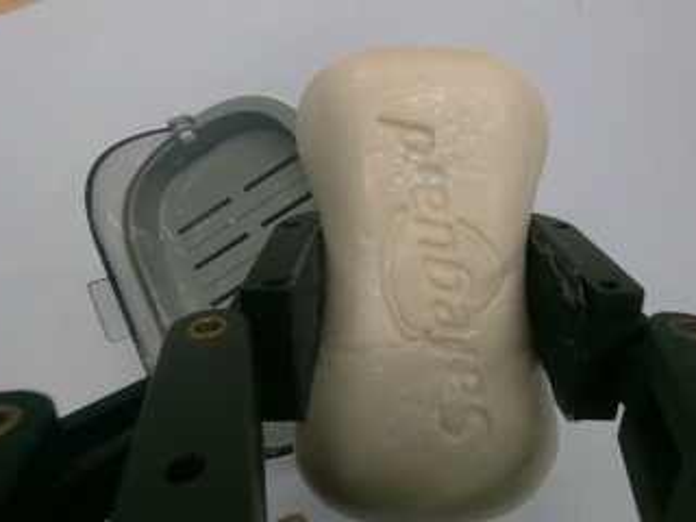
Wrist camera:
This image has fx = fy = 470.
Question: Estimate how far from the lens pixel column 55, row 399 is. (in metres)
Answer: Relative to the camera, pixel column 55, row 399 sits at a depth of 0.200 m.

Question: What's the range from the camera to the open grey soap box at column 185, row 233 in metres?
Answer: From where the picture was taken, the open grey soap box at column 185, row 233 is about 0.184 m away.

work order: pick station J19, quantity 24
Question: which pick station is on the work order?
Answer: station J19

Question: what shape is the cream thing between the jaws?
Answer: it's a rounded oblong that narrows in the middle.

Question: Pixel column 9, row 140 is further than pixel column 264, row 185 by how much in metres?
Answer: Pixel column 9, row 140 sits deeper in the scene than pixel column 264, row 185, by 0.049 m.

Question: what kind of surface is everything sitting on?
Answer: it's a plain, whitish surface.

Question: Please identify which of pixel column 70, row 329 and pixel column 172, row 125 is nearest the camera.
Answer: In the comparison between pixel column 70, row 329 and pixel column 172, row 125, the closer to the camera is pixel column 172, row 125.

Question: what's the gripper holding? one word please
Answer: soap

